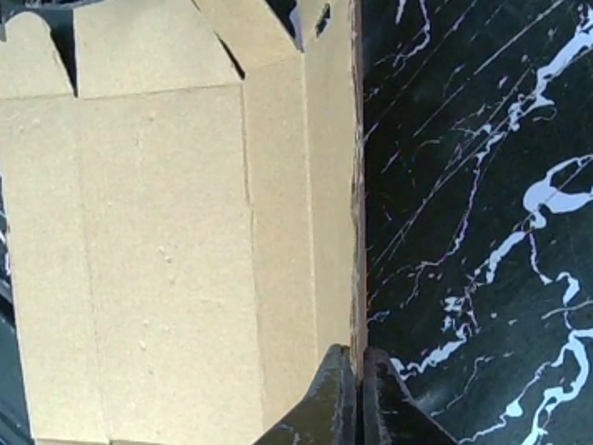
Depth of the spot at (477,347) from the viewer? 27.4 cm
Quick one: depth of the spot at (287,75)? 27.6 cm
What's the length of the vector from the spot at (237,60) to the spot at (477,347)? 15.9 cm
